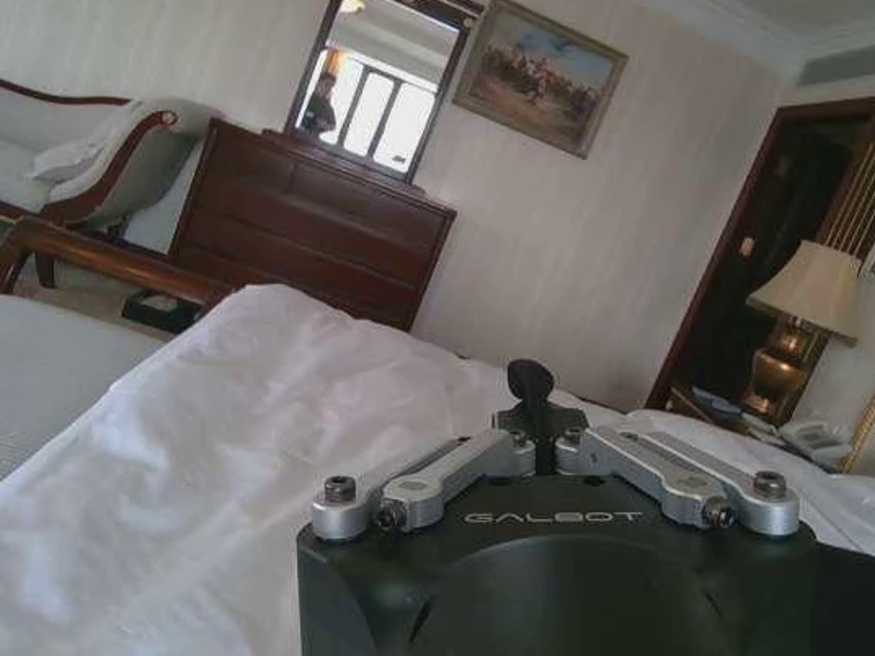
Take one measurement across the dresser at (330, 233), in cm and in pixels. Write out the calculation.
Actual size ≈ 113.5 cm
Edge pixels: (191, 188), (432, 266)
Size in pixels = sqrt((432 - 191)^2 + (266 - 188)^2) = 253 px
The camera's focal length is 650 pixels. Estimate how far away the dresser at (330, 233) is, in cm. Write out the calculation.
Depth = focal length * actual size / size in pixels = 650 * 113.5 / 253 = 291.6 cm
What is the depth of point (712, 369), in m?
3.827
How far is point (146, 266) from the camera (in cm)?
149.6
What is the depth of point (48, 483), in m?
0.584
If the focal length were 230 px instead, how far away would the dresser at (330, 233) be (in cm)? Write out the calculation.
Depth = focal length * actual size / size in pixels = 230 * 113.5 / 253 = 103.2 cm
